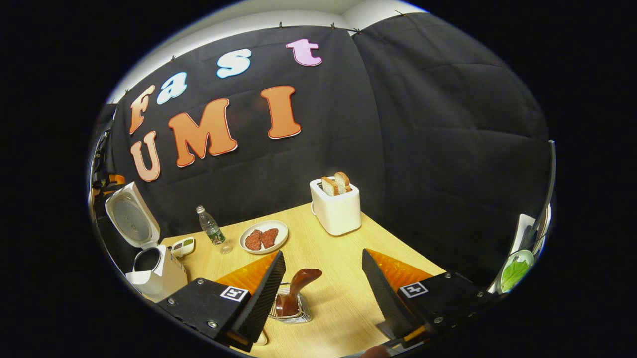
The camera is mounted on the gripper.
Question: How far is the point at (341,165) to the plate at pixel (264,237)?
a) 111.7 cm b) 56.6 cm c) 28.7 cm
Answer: b) 56.6 cm

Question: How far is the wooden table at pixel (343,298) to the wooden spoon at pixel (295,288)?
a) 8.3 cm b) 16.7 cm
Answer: b) 16.7 cm

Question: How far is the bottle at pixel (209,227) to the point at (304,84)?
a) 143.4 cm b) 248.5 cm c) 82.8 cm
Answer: c) 82.8 cm

